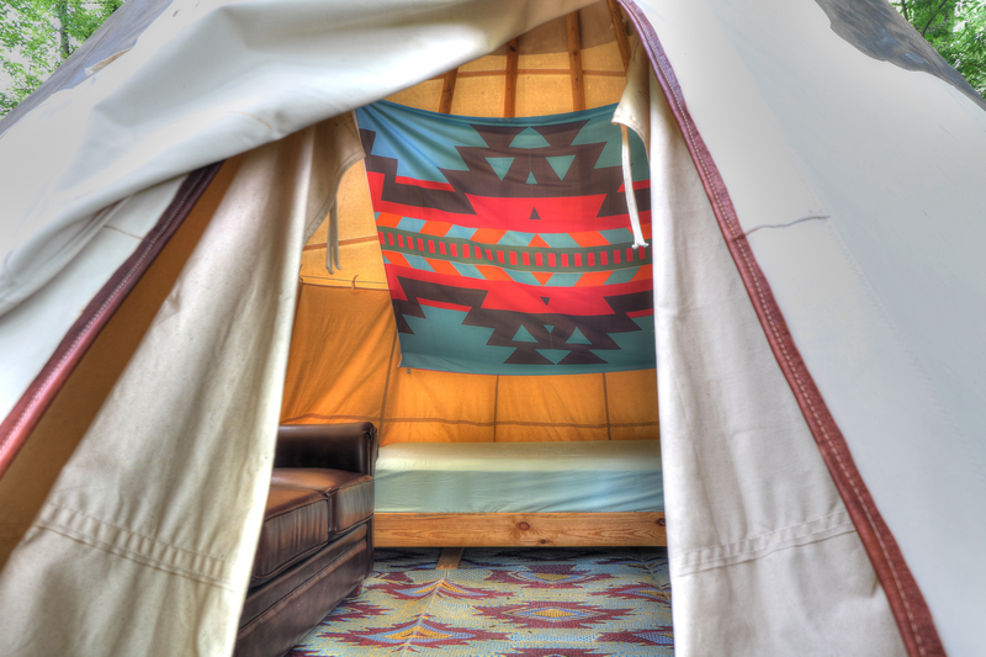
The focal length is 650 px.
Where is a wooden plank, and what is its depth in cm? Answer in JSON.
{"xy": [519, 528], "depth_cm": 320.9}
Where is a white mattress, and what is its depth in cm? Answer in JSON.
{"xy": [518, 477], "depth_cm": 324.5}
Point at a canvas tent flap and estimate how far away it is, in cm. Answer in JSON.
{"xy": [743, 460], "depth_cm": 157.9}
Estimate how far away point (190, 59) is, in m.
1.627
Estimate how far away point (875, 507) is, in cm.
135.8
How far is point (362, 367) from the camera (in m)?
4.216
